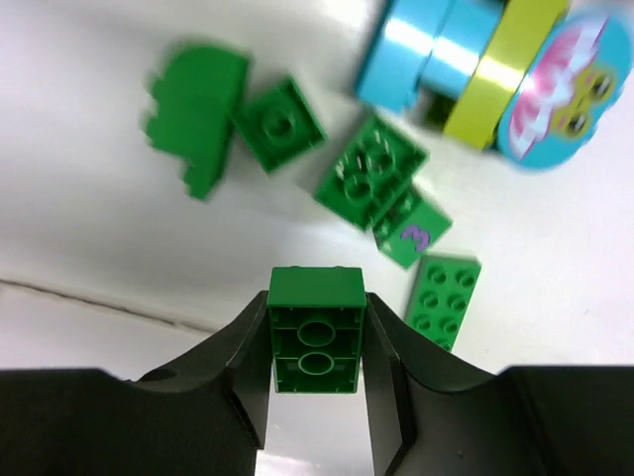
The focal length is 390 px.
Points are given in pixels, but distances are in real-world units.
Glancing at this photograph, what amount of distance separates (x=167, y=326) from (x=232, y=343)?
159mm

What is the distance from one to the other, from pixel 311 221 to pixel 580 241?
5.93 inches

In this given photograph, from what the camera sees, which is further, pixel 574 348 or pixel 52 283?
pixel 574 348

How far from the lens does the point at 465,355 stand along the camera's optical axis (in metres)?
0.251

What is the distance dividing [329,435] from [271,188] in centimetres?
18.3

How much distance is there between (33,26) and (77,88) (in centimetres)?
2.8

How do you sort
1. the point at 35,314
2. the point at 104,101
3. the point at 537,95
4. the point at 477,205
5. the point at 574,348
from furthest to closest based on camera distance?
the point at 574,348 → the point at 35,314 → the point at 477,205 → the point at 104,101 → the point at 537,95

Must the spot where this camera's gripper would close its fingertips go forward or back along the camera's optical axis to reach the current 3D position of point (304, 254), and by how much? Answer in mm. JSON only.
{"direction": "forward", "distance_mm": 68}

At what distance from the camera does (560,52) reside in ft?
0.478

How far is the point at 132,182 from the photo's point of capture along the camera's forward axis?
197mm

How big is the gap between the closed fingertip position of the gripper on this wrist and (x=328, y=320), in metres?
0.025

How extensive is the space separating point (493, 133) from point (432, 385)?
133mm

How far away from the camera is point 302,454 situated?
0.928 feet

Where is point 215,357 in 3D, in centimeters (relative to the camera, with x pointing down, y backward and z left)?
(2.5, -8.4, 2.3)

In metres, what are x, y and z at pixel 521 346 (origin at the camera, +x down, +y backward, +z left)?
(0.067, -0.249, -0.127)

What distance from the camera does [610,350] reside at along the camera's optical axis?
252 mm

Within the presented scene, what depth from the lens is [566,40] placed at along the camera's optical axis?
14.4cm

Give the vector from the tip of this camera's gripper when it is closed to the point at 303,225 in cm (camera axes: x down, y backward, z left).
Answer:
(-3.1, -6.1, 0.8)

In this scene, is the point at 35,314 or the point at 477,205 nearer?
the point at 477,205

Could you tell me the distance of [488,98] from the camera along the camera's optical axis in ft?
0.501

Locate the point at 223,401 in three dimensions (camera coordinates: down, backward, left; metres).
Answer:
(0.028, -0.069, 0.018)

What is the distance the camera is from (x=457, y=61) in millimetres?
147

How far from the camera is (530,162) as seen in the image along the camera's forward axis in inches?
6.46

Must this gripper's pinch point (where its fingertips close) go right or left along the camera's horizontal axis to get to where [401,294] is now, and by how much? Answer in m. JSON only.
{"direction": "right", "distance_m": 0.048}

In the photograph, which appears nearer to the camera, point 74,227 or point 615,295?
point 74,227

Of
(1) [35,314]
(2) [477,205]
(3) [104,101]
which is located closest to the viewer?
(3) [104,101]

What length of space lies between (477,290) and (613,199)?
8.5 centimetres
